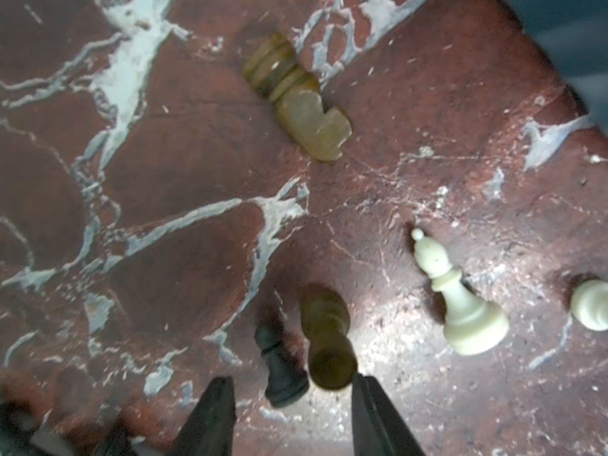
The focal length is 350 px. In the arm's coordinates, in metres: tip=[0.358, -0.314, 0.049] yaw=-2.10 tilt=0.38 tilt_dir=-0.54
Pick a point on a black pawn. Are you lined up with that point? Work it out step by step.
Black pawn: at (287, 377)
Spot straight below the gripper: (292, 332)
Gap right in the image ≈ -0.002 m
Gap up in the image ≈ -0.009 m
Image right, in the arm's axes = (cos(yaw), sin(yaw)) = (cos(-2.10), sin(-2.10)) = (-0.505, -0.863)
Image up, in the arm's axes = (-sin(yaw), cos(yaw)) = (0.863, -0.505)
Move = gap right * image right + gap up * image up = -0.002 * (-0.505, -0.863) + (-0.009) * (0.863, -0.505) = (-0.007, 0.006) m
Goal = tip + move = (0.358, -0.314) + (-0.007, 0.006) = (0.351, -0.308) m
Length of the move = sqrt((-0.007)^2 + 0.006^2) = 0.009 m
Lined up (within 0.02 m)? 0.009 < 0.02, so yes
